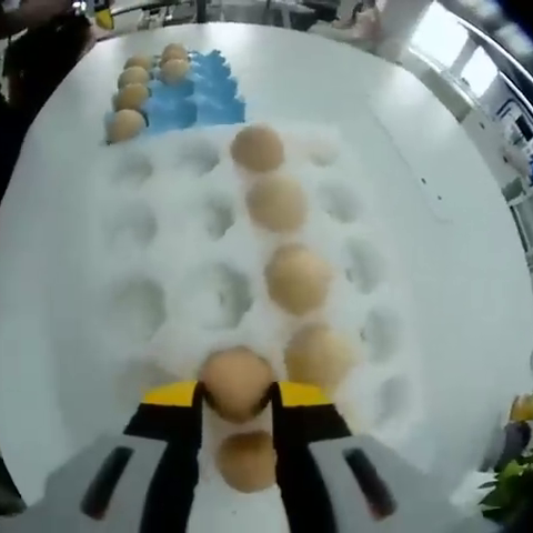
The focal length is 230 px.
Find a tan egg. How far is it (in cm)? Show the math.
Position in the image: (297, 274)
Edge pixels: (268, 262), (326, 298)
Span in the image = sqrt((326 - 268)**2 + (298 - 262)**2) = 68 px
Actual span ~ 4.0 cm
Distance = focal length * actual span / span in the image = 230 * 4.0 / 68 = 13.5 cm
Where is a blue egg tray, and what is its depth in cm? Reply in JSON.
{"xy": [203, 100], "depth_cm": 18.2}
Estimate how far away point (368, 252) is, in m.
0.16
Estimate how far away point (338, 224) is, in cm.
15.5
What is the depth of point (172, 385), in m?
0.10
